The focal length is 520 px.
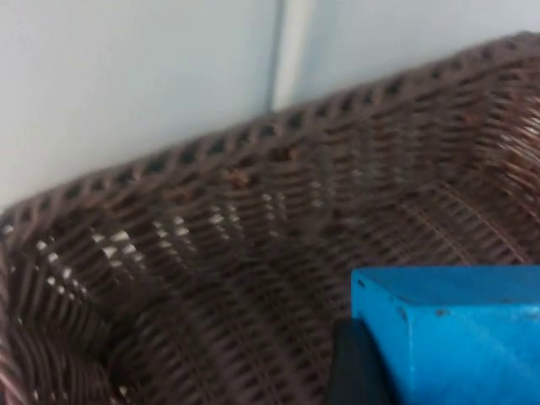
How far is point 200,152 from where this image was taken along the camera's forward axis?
0.195 metres

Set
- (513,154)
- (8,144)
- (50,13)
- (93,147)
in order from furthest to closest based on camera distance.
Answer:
1. (513,154)
2. (93,147)
3. (8,144)
4. (50,13)

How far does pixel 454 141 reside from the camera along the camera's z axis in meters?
0.257

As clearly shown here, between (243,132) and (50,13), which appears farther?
(243,132)

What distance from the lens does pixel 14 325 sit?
164mm

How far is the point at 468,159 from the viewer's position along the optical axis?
0.270 meters

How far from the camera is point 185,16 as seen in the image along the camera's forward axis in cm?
19.4

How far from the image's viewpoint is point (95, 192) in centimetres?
18.3

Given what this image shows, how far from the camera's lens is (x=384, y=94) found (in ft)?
0.716

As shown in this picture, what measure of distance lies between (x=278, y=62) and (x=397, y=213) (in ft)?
0.308

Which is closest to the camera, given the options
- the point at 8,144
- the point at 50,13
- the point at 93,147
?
the point at 50,13

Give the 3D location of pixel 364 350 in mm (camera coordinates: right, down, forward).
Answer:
(17, 26, 97)

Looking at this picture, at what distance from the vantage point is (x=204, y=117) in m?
0.248

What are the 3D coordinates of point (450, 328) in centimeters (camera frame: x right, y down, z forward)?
(2.9, 1.9, 8.6)

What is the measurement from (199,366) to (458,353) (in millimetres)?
146

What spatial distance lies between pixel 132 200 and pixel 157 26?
6.5cm

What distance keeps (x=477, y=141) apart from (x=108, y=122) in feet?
0.590

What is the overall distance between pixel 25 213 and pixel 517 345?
155 mm

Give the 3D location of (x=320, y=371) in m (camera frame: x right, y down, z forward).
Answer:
(0.020, 0.067, 0.217)

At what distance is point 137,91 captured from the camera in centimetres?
21.8

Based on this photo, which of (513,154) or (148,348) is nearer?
(148,348)

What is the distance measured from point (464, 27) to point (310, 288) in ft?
0.502

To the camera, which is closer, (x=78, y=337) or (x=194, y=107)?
(x=78, y=337)
